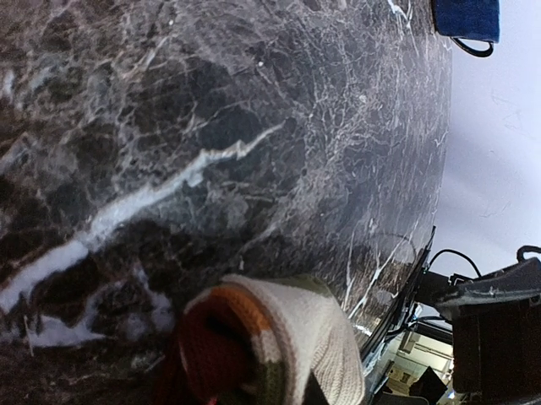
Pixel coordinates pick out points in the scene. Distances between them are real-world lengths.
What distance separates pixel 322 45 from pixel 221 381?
0.383ft

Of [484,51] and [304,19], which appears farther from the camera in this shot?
[484,51]

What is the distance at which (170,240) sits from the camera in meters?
0.071

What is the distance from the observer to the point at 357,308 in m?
0.220

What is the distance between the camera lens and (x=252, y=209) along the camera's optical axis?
92 millimetres

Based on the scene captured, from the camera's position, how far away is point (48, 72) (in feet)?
0.129

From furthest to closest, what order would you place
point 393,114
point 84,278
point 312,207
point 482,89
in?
point 482,89
point 393,114
point 312,207
point 84,278

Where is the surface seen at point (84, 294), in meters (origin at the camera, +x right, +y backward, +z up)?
(-0.040, -0.055, -0.021)

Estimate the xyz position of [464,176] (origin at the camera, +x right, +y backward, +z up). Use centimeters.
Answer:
(46.4, -55.7, 6.2)

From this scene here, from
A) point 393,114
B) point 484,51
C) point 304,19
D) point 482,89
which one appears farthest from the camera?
point 482,89

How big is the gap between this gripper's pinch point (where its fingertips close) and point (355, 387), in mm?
40

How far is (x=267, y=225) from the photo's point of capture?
100mm

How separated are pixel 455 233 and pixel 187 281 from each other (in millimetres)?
721

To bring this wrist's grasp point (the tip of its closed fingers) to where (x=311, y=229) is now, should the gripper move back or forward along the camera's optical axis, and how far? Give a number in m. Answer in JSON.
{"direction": "forward", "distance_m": 0.033}

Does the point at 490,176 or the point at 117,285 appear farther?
the point at 490,176

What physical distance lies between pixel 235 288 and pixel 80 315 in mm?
37

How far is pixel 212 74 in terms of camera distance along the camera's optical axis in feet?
0.224

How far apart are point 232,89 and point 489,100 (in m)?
0.671

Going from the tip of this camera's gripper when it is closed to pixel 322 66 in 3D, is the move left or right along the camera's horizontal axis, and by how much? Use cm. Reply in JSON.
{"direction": "right", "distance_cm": 2.1}

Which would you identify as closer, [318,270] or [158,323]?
[158,323]

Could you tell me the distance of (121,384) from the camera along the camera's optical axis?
0.214 ft

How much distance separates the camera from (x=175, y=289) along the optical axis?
0.247 feet

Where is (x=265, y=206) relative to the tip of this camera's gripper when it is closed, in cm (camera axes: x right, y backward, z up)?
(-0.2, -0.4, 5.3)

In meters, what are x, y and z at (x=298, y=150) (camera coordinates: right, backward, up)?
(0.013, -0.105, 0.019)

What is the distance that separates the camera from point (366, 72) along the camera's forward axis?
136 mm

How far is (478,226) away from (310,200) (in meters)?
0.662
